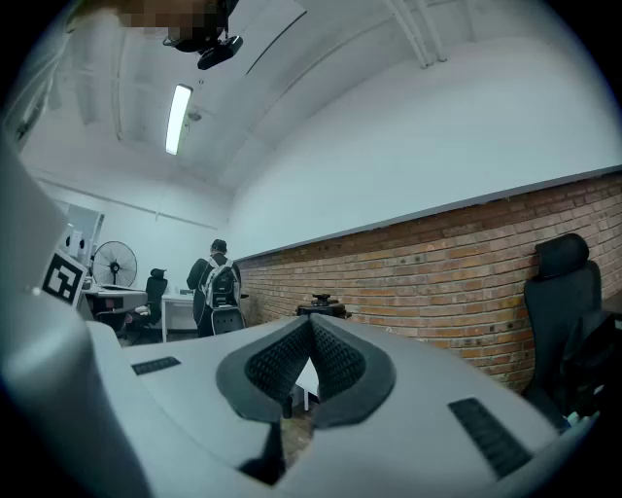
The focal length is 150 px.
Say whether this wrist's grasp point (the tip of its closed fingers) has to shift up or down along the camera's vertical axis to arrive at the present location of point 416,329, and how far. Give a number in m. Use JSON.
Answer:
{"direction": "down", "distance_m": 0.404}

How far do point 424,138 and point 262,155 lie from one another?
238.9 cm

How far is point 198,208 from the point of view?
104.86 inches

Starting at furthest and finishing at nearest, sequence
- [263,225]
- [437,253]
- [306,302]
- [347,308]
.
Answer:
[263,225] > [306,302] > [347,308] > [437,253]

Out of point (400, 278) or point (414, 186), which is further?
point (400, 278)

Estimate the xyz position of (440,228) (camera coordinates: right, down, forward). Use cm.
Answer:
(70.2, -8.7, 65.0)

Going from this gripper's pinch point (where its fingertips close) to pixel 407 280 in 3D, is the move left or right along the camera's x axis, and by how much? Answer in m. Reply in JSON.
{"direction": "right", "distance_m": 0.544}

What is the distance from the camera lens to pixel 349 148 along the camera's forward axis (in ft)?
3.331

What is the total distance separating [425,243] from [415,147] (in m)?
0.562

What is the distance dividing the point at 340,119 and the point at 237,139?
5.543 feet

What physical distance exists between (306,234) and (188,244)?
8.763ft

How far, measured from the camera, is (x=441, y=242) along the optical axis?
63.6cm

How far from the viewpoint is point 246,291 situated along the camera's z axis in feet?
6.883

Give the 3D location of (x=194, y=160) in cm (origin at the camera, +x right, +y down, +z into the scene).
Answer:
(-227.7, -162.3, 220.2)

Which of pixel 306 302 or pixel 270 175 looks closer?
pixel 306 302

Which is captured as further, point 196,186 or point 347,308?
point 196,186

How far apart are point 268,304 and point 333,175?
1502 millimetres

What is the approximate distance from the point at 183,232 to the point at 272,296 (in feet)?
7.762

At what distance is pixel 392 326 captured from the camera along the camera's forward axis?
0.722m

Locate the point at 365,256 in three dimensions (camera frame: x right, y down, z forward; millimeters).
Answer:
(359, 80, 940)

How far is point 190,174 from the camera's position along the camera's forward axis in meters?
2.577

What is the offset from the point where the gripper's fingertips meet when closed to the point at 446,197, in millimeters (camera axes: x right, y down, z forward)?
(652, -274, 435)

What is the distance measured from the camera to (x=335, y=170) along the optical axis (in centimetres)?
107.4

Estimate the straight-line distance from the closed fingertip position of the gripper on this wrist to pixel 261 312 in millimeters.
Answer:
1873

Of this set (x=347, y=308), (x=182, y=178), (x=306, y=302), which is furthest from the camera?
(x=182, y=178)

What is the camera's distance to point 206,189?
2.829 m

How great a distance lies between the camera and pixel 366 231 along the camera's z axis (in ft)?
3.177
